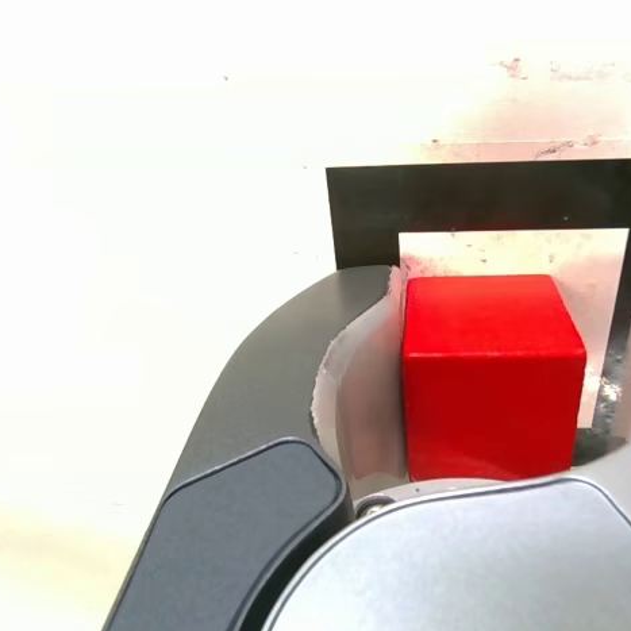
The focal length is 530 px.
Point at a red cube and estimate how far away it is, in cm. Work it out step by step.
Location: (493, 350)
Edges: (403, 377), (583, 377)
Apparent size = 583 - 403 = 180 px
Real size ≈ 3.8 cm
Depth = focal length * real size / apparent size = 530 * 3.8 / 180 = 11.2 cm
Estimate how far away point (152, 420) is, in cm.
18.5
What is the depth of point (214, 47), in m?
0.12
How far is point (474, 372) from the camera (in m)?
0.11
